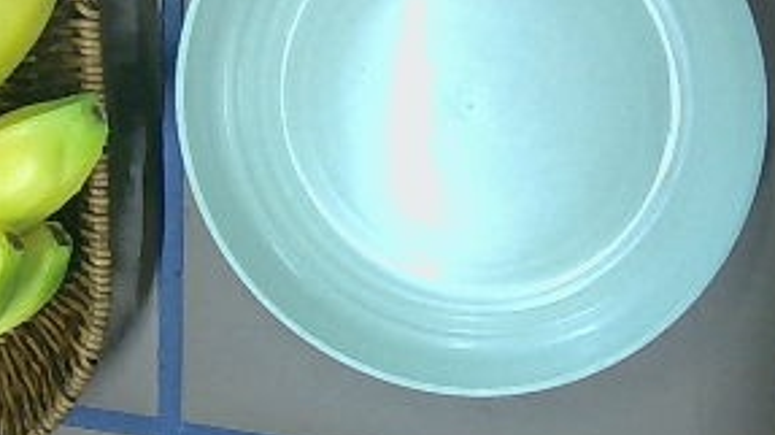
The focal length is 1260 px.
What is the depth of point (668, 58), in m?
0.414
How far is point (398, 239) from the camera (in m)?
0.448
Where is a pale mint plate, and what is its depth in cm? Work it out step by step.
Position in the image: (471, 106)
Edges: (179, 101), (765, 101)
Apparent span = 765 − 179 = 586 px
True span ≈ 19.5 cm
Depth = focal length × true span / apparent span = 1260 × 19.5 / 586 = 41.9 cm
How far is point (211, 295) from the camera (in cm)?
47.8
